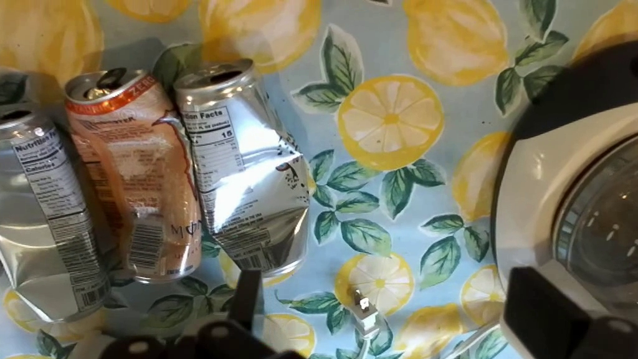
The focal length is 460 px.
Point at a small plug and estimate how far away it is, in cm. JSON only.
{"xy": [364, 309], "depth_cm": 41.6}
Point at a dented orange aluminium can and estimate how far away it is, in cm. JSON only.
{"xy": [128, 134], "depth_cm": 30.4}
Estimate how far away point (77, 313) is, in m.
0.346
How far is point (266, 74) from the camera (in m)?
0.323
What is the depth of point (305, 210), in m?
0.345
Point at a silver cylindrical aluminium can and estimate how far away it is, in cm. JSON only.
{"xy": [7, 144], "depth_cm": 27.8}
